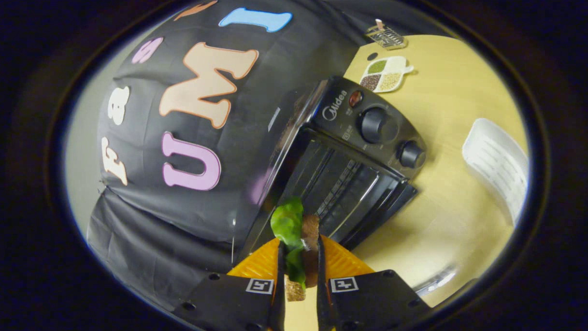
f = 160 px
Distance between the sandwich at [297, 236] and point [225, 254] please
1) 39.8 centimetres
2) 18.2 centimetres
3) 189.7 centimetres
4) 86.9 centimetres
4)
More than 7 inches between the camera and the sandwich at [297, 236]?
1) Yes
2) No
2)
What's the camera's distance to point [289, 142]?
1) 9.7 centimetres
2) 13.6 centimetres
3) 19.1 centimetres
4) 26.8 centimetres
2)
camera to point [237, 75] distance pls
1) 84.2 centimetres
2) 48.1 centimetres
2)
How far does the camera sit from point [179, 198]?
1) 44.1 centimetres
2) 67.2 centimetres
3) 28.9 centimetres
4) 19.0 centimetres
2)
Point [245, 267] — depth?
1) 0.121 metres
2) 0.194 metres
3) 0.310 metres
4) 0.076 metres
4)
